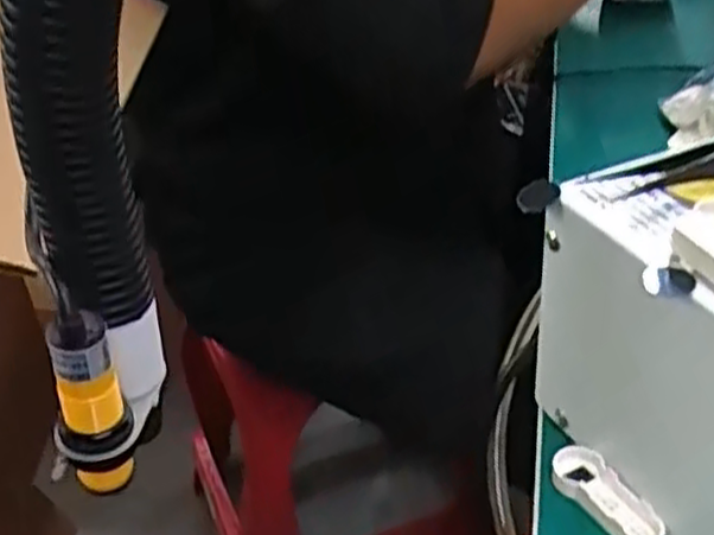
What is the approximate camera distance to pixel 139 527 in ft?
4.737

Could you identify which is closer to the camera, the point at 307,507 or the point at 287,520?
the point at 287,520

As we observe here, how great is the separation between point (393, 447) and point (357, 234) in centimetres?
41.4

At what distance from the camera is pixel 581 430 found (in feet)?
1.149

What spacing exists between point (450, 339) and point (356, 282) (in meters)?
0.235

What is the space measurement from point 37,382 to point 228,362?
384 millimetres

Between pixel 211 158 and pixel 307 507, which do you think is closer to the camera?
pixel 211 158

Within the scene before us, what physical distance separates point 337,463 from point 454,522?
14.15 inches

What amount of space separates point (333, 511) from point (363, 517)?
4.7cm

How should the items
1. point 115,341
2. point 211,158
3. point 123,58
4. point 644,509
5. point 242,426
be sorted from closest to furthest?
point 115,341 < point 644,509 < point 123,58 < point 211,158 < point 242,426

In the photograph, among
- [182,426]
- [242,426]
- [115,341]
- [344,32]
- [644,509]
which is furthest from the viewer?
[182,426]

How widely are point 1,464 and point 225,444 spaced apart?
0.772 meters

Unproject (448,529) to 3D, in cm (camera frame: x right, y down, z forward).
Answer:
(11.1, 31.7, 107.4)

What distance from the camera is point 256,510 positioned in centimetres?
108.1

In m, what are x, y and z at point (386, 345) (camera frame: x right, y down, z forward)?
(0.043, 0.116, 1.331)

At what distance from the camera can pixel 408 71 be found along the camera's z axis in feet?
2.982

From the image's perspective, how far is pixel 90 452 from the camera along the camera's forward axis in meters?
0.279

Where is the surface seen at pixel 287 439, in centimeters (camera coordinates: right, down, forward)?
(-7.9, 19.5, 101.7)

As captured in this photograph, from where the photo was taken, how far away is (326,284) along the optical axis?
3.836ft

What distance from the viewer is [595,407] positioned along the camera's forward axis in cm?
34.1

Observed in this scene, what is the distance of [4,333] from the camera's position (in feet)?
1.710

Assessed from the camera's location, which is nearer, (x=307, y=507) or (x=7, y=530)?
(x=7, y=530)

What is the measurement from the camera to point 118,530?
1.426 meters
